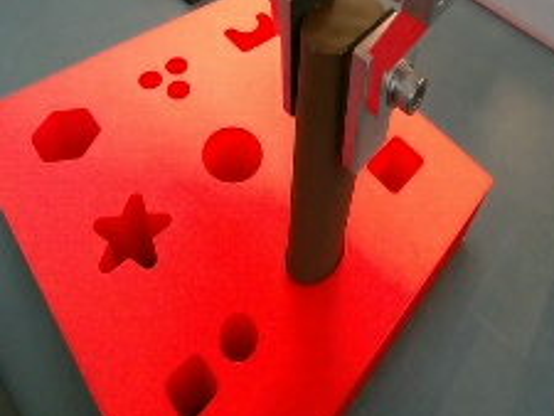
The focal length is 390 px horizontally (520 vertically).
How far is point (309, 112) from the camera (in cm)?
13.6
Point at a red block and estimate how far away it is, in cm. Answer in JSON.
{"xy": [156, 244], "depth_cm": 19.3}
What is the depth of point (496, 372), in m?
0.232
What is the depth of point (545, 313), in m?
0.258
